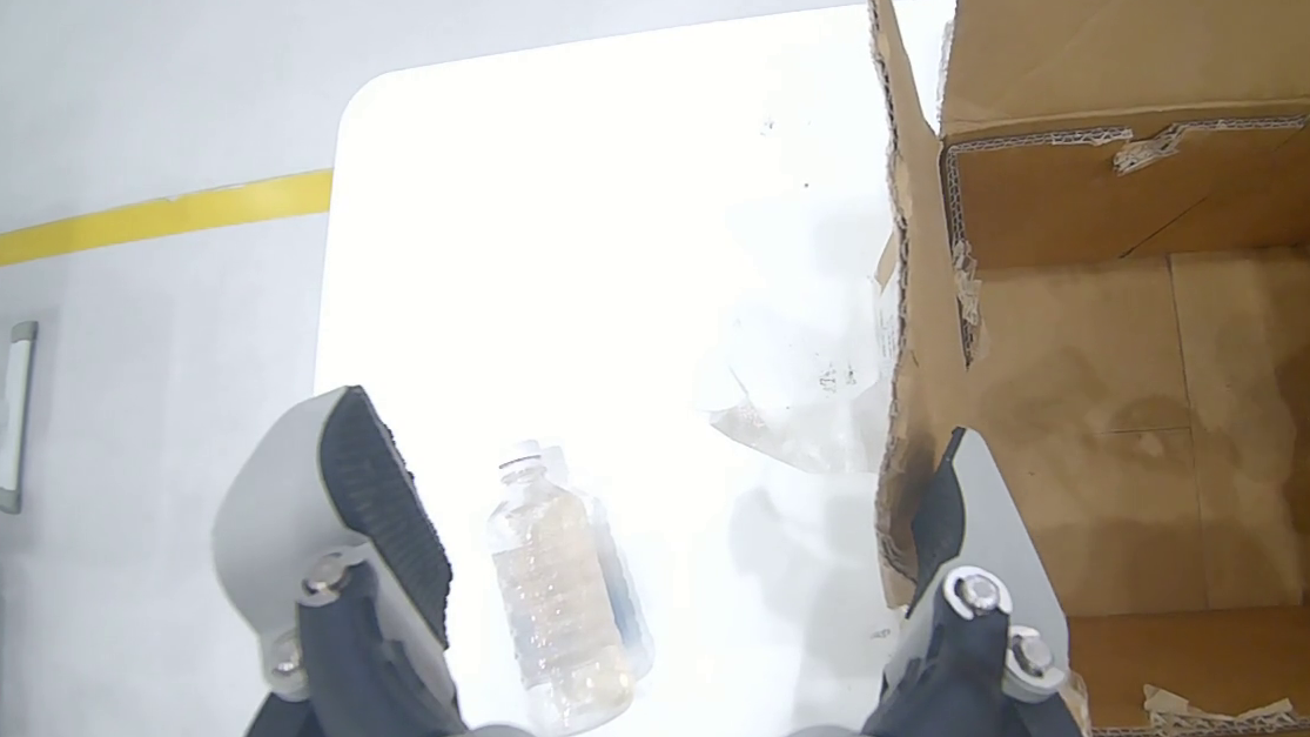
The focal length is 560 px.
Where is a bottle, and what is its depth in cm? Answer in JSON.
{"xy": [575, 665], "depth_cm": 36.3}
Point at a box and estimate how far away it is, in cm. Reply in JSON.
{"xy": [1186, 166], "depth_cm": 23.7}
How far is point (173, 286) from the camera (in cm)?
127.1
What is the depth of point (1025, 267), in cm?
35.6
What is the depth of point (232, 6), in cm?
132.9
